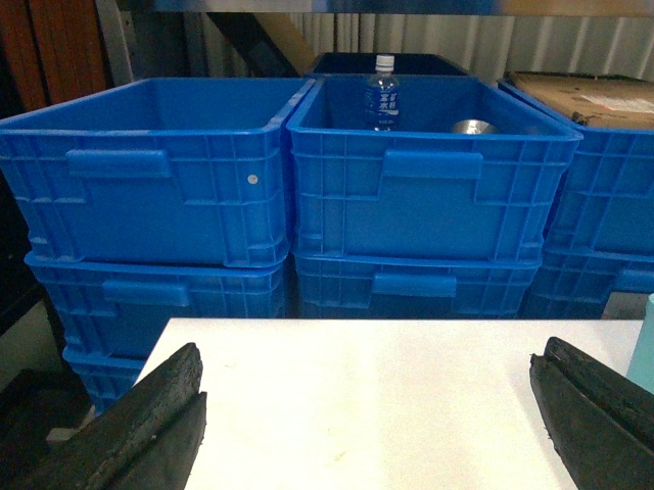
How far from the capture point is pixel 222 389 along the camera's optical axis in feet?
1.324

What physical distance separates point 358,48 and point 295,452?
178.4 cm

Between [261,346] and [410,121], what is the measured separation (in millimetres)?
561

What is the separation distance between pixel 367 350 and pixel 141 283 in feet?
0.918

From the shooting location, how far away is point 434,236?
1.626ft

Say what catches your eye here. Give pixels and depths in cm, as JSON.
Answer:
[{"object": "stacked blue crates", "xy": [424, 194], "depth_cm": 46.7}]

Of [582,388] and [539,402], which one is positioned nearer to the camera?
[582,388]

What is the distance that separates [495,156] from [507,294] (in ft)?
0.625

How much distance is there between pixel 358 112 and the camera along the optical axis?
80.6 cm

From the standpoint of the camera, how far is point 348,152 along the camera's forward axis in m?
0.445

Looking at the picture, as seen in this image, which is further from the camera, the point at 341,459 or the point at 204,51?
the point at 204,51

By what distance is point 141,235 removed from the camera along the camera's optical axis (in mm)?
471

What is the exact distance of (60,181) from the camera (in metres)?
0.441

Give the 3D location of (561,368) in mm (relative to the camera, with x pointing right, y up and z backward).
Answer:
(49, -25, -90)

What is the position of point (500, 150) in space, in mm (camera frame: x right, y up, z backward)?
(172, 110, -434)

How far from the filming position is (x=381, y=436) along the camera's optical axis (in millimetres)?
359

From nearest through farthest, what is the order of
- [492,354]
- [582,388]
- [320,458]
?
[582,388]
[320,458]
[492,354]

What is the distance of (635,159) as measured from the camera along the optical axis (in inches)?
18.54
